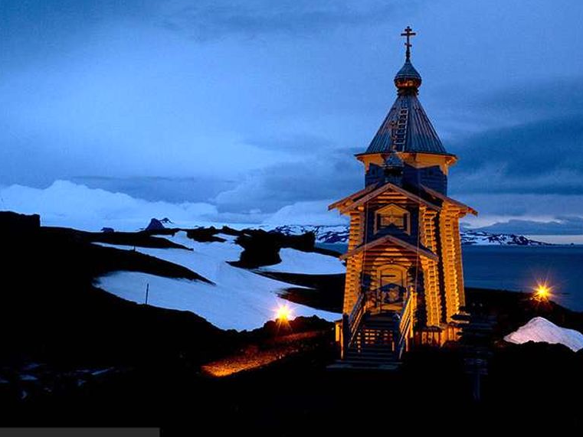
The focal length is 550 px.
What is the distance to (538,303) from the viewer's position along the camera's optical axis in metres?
45.4

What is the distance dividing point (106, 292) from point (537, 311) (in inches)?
1228

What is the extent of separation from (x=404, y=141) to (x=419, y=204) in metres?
4.69

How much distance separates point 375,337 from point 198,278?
28.8m

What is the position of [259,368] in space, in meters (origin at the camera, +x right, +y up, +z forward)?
(-1.23, -5.87, 22.24)

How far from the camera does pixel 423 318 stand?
2646cm

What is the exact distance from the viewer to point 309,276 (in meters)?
79.6

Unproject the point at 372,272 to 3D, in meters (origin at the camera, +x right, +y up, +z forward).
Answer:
(4.05, -2.68, 27.45)

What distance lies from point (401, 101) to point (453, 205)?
21.7 feet

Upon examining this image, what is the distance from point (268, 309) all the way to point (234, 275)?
1006 cm

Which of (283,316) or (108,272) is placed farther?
(108,272)

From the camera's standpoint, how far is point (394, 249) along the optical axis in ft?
88.4

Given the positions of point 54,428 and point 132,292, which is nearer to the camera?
point 54,428

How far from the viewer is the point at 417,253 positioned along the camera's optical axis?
26274mm

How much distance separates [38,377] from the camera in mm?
21475

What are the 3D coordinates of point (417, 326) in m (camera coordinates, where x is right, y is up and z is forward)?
(5.88, -5.02, 25.86)

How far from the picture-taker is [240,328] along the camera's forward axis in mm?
41479

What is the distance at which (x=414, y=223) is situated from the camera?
86.4 ft

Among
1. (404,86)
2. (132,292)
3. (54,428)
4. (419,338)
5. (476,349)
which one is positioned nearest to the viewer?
(54,428)

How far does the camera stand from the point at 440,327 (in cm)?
2558

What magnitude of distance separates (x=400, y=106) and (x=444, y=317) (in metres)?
11.8

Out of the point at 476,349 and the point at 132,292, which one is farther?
the point at 132,292

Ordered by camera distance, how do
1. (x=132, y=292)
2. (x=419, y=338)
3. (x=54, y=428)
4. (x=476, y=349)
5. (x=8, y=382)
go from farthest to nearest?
(x=132, y=292) → (x=419, y=338) → (x=8, y=382) → (x=476, y=349) → (x=54, y=428)
